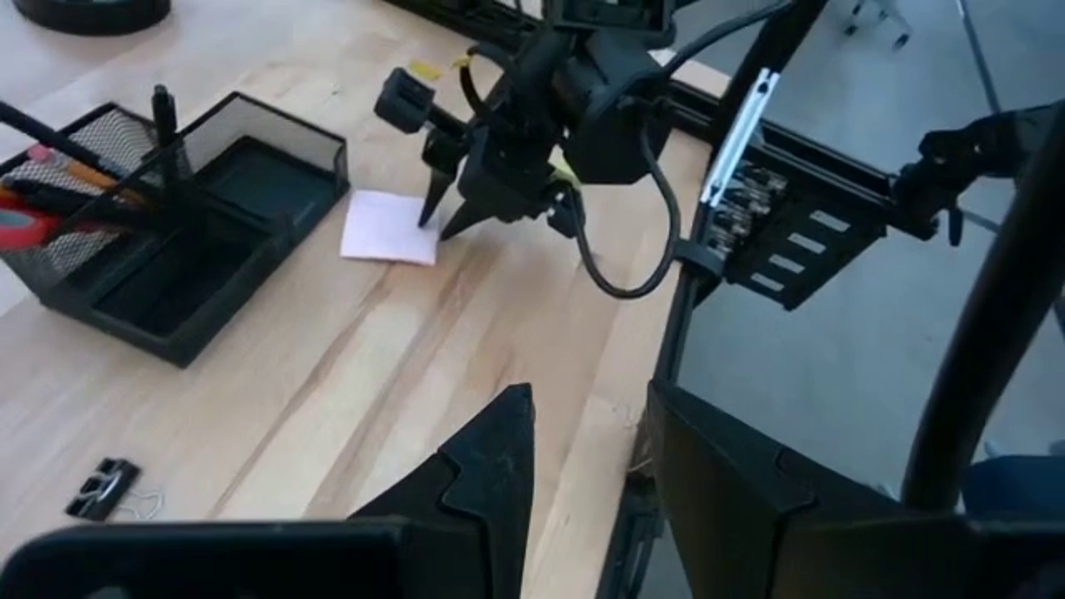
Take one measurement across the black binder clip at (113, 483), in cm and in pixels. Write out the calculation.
True size ≈ 2.8 cm
Opposite edges: (113, 460), (113, 509)
Size in pixels = 509 − 460 = 49 px
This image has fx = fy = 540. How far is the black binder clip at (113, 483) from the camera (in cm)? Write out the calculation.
Depth = focal length × true size / size in pixels = 540 × 2.8 / 49 = 30.9 cm
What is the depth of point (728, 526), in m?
0.07
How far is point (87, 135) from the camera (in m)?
0.33
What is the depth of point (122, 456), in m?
0.32
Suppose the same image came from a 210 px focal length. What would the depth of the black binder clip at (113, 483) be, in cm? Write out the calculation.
Depth = focal length × true size / size in pixels = 210 × 2.8 / 49 = 12.0 cm
